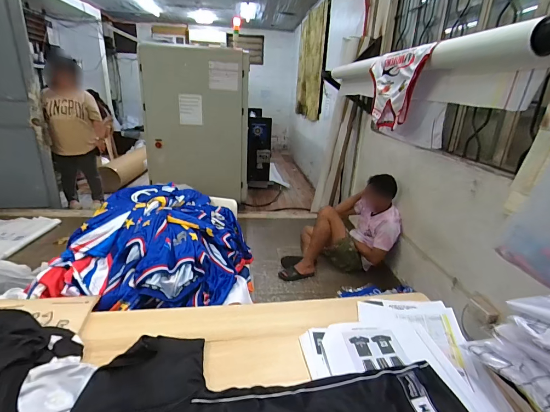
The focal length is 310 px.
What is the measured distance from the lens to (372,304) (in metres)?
0.74

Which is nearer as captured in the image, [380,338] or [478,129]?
[380,338]

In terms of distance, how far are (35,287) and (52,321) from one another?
0.27 metres

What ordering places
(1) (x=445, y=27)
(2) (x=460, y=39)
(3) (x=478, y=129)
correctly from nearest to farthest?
(2) (x=460, y=39)
(3) (x=478, y=129)
(1) (x=445, y=27)

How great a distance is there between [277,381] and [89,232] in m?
0.71

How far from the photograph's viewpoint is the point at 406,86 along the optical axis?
1298mm

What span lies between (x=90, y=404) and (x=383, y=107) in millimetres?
1521

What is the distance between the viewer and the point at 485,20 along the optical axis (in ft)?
5.21

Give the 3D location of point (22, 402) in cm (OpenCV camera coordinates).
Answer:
(-37.9, 29.5, 46.6)

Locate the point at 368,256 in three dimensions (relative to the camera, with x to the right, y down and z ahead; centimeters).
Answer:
(66.6, 35.6, 219.9)

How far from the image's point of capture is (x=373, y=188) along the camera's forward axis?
219.3 centimetres

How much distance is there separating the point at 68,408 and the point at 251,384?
28.5 cm

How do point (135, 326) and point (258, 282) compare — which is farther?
point (258, 282)

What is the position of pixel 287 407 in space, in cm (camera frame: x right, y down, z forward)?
(2.2, 33.9, 52.2)

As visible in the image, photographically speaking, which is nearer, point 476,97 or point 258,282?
point 476,97

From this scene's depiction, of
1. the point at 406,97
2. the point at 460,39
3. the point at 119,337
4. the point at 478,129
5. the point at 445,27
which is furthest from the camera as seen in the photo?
the point at 445,27

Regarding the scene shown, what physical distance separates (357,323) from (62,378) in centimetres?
56.5

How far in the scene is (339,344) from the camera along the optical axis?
62.8 cm

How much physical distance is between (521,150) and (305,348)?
1.27 metres

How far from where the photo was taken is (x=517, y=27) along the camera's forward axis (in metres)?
0.80

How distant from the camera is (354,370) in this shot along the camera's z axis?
57.9 centimetres

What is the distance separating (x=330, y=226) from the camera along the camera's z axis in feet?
6.85

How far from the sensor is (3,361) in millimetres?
501
